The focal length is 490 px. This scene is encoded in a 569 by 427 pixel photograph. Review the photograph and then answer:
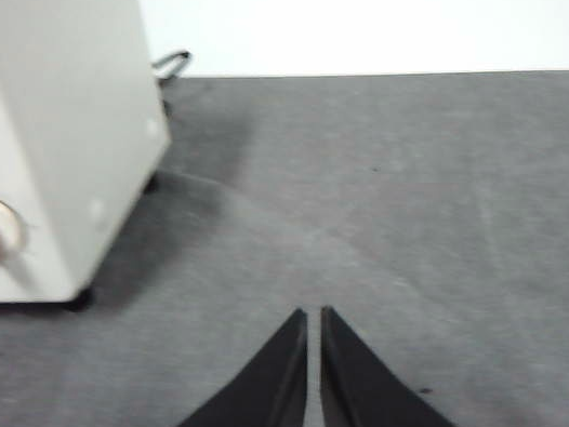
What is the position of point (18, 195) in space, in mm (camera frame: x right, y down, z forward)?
(-126, -9, 240)

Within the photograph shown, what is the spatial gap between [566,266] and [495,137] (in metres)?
0.21

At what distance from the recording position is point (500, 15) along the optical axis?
2.065 ft

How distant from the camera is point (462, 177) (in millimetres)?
427

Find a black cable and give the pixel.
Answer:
(183, 55)

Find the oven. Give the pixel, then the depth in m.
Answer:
(48,121), 0.247 m

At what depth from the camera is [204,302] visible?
30.9 cm

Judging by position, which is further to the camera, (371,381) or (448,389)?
(448,389)

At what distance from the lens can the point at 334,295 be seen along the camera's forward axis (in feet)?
1.01

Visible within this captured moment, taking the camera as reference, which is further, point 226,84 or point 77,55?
point 226,84

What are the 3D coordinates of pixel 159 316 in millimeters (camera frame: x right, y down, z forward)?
(-75, 62, 301)

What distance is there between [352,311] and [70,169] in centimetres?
17.8

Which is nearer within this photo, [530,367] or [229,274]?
[530,367]

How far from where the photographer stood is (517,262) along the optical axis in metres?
0.33

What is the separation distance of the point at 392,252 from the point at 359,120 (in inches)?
9.57

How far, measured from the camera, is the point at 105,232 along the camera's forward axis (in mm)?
309

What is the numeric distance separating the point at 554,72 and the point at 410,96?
232 millimetres

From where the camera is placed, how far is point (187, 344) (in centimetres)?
28.1

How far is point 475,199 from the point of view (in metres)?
0.40
